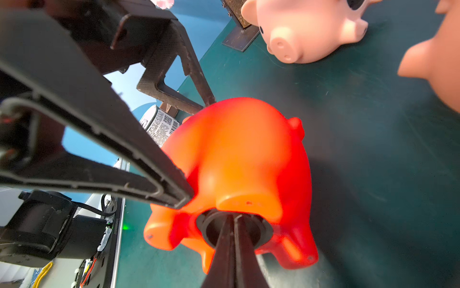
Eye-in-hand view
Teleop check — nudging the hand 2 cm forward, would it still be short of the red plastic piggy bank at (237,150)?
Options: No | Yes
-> No
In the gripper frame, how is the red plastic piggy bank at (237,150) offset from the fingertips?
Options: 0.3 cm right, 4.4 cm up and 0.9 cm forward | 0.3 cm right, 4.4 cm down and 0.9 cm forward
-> 0.3 cm right, 4.4 cm up and 0.9 cm forward
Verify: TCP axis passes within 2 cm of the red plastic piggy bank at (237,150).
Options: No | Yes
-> No
